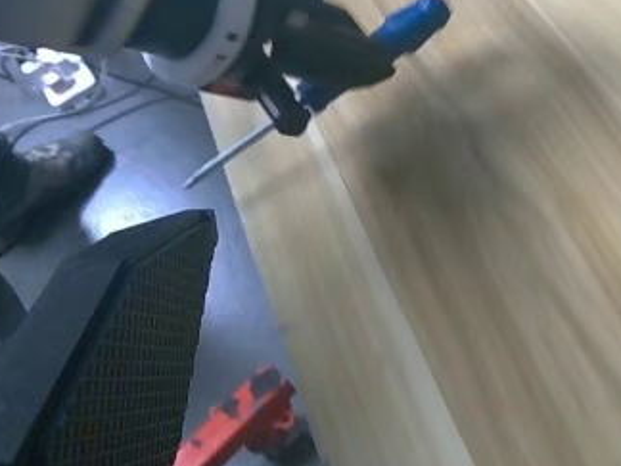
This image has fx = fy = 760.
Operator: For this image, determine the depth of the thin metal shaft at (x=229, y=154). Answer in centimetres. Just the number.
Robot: 41.7
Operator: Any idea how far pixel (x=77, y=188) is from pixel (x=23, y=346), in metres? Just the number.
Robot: 1.340
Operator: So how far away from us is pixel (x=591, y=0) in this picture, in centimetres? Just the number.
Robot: 39.4
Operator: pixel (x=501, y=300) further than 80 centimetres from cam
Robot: nope
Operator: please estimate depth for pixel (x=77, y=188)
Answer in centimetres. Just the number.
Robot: 135.6
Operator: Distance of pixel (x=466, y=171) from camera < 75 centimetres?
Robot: yep
